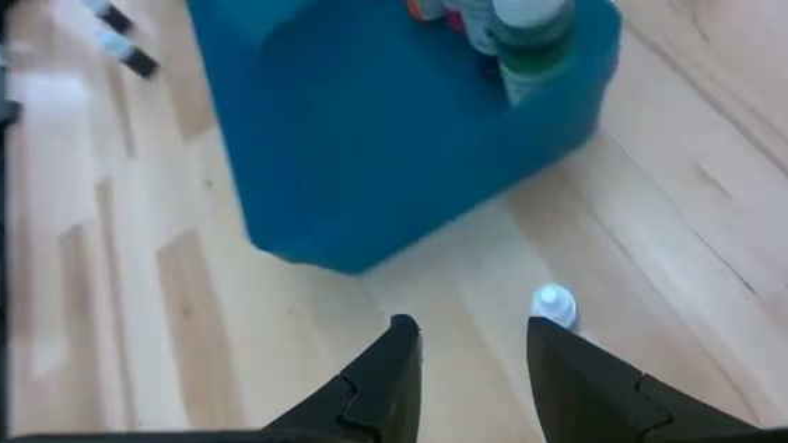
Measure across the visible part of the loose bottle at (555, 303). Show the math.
Actual span ~ 1.9 cm
Opposite edges: (534, 295), (577, 312)
Span in the image = sqrt((577 - 534)**2 + (312 - 295)**2) = 46 px
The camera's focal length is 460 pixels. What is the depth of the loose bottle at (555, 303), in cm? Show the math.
Distance from the camera = focal length * actual span / span in the image = 460 * 1.9 / 46 = 19.0 cm
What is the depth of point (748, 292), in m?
0.194
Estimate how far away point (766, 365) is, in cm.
18.4
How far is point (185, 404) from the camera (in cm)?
27.2
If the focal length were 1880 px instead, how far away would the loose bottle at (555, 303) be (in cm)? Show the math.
Distance from the camera = focal length * actual span / span in the image = 1880 * 1.9 / 46 = 77.7 cm
